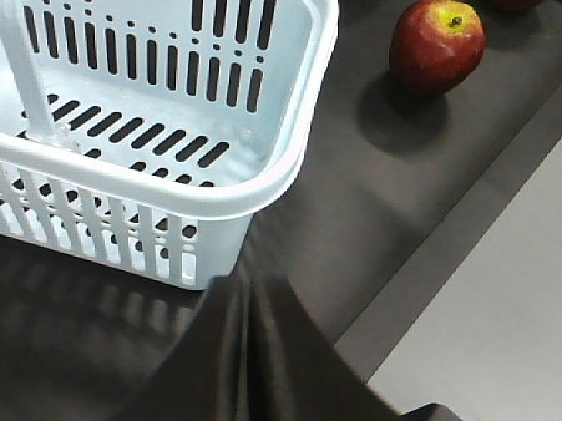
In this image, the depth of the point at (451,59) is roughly 18.9 inches.
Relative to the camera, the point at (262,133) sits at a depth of 18.6 inches.
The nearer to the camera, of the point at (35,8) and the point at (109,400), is the point at (109,400).
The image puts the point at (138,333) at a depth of 15.4 inches.
